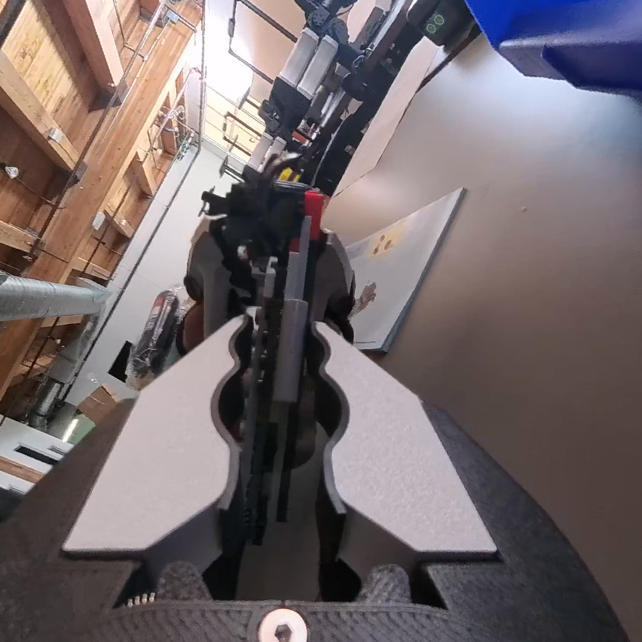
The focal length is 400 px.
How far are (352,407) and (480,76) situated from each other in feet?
1.29

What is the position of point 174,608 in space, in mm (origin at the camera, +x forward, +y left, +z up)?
(48, 19, -38)

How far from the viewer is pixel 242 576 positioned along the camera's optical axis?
0.911ft

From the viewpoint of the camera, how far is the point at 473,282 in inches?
8.98

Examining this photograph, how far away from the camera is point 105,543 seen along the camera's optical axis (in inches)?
2.27

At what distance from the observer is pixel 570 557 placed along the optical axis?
0.07 metres

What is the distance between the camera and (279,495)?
5.41 inches

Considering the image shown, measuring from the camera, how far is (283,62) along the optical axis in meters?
4.62

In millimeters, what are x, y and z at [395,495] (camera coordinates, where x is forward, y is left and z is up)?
(72, -13, -32)

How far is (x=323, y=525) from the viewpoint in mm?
75

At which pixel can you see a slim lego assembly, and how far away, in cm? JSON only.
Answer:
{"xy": [275, 345], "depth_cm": 13.5}

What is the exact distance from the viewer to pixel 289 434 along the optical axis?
0.454 ft

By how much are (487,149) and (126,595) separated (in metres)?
0.32
